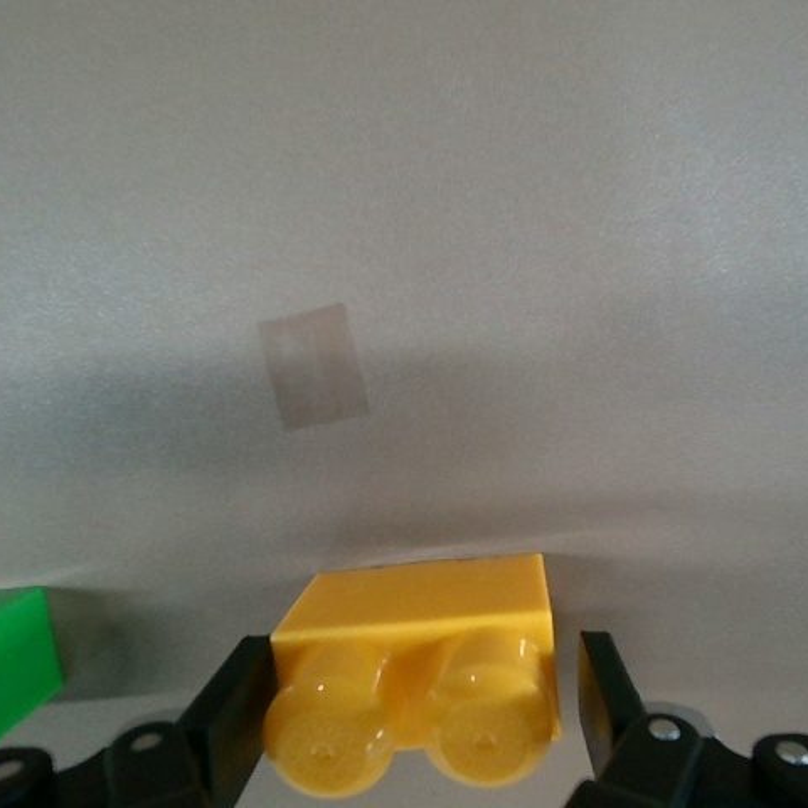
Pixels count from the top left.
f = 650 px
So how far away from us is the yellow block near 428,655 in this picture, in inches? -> 5.6 inches
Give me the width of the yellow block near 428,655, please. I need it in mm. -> 58 millimetres
